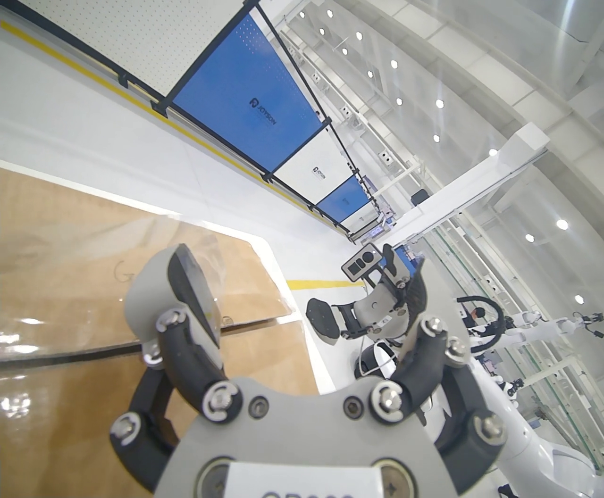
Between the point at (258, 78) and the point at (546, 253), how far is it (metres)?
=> 6.39
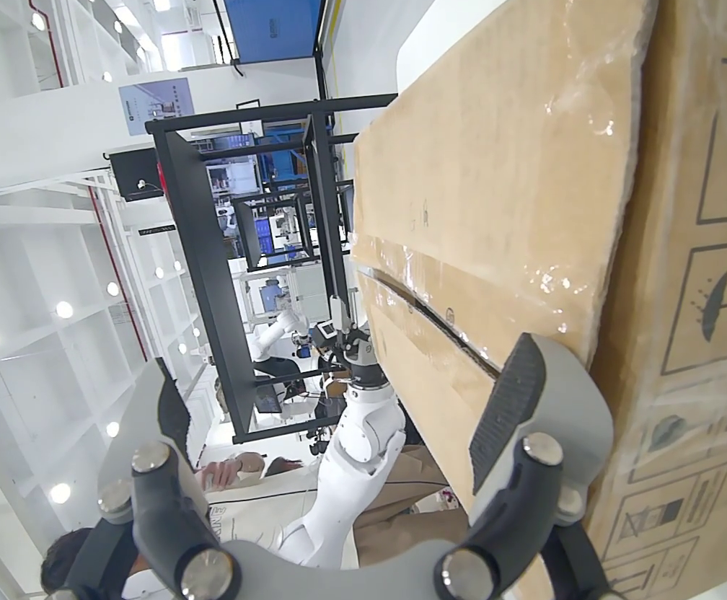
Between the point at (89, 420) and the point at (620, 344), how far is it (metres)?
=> 5.27
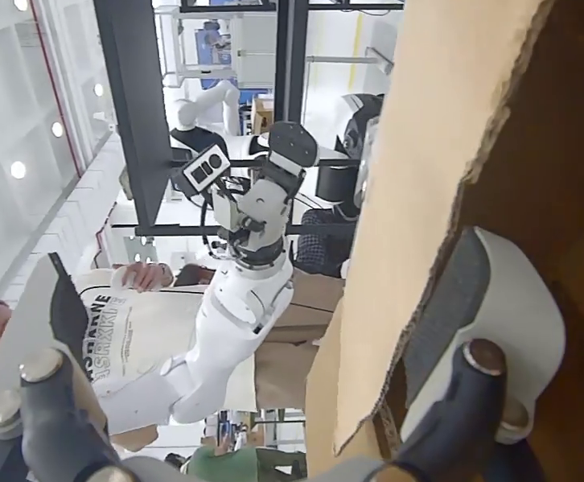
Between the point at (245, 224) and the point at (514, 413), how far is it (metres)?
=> 0.35
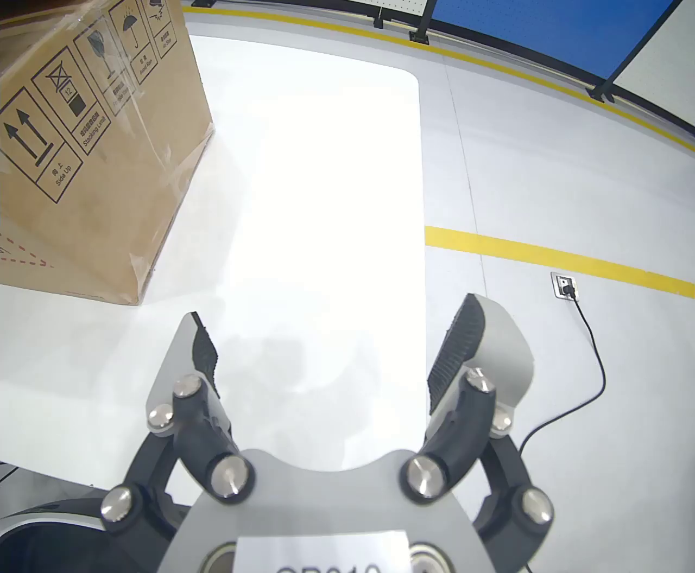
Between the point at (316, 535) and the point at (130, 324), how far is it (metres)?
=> 0.25
